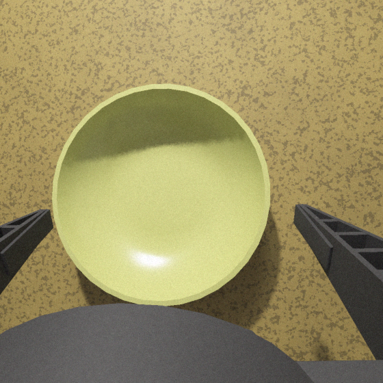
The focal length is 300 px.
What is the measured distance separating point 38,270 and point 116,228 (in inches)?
2.64

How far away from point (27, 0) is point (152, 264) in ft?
0.723

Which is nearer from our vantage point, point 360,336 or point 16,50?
point 360,336

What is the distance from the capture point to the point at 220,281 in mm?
165

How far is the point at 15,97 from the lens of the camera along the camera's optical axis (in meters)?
0.223

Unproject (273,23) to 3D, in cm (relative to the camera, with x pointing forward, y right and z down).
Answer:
(20.2, 5.6, -11.4)

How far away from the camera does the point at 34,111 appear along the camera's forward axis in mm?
220

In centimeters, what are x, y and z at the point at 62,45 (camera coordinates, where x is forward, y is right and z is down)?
(22.1, -9.6, -10.9)

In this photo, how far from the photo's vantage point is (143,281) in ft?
0.596

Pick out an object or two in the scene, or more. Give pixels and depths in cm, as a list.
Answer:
- bowl [160, 194]: 19.9 cm

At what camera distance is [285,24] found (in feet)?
0.659

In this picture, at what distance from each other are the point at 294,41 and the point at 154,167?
0.126 metres

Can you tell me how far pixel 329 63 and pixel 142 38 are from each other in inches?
5.11

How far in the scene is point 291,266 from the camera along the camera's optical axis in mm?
190

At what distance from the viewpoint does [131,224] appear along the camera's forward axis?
7.89 inches

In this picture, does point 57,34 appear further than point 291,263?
Yes

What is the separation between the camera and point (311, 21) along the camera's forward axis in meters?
0.199
